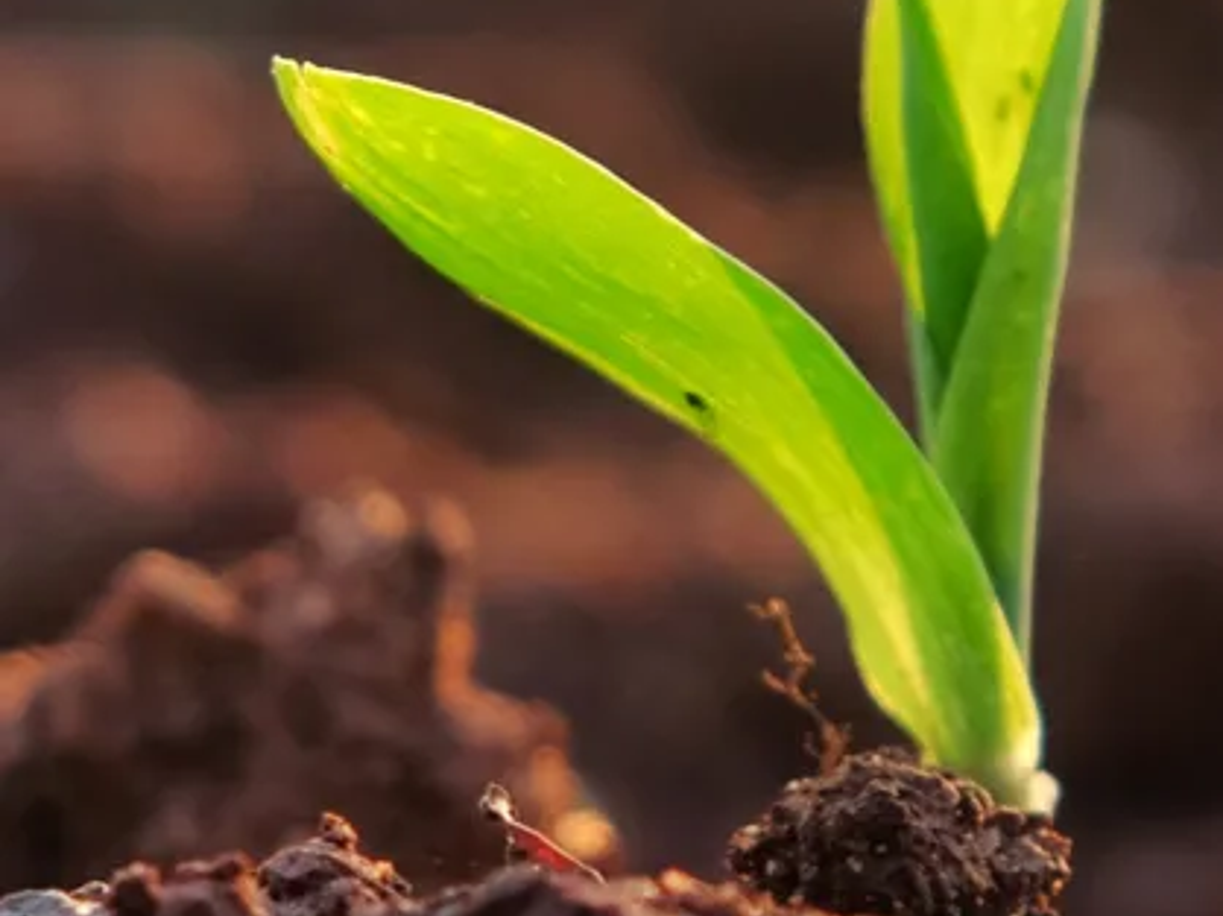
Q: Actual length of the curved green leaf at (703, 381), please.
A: about 4.4 centimeters
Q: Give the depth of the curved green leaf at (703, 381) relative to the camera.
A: about 19.7 centimeters
